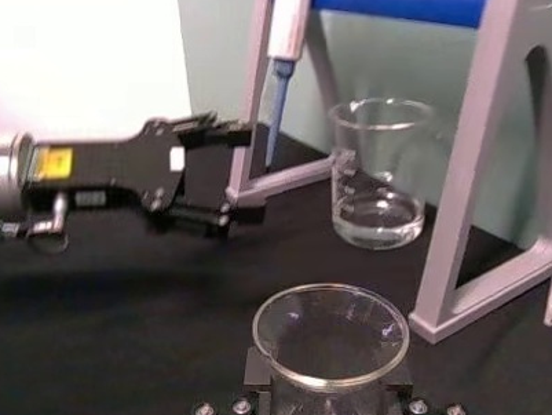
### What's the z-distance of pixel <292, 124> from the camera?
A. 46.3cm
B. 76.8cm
B

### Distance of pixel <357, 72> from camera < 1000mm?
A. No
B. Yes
B

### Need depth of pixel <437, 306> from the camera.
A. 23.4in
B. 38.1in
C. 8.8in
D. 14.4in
D

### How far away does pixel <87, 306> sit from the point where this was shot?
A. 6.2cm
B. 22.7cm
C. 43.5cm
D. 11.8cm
C

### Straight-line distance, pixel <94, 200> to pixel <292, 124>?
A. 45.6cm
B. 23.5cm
A

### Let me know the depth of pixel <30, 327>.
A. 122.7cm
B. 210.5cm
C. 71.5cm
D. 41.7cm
D

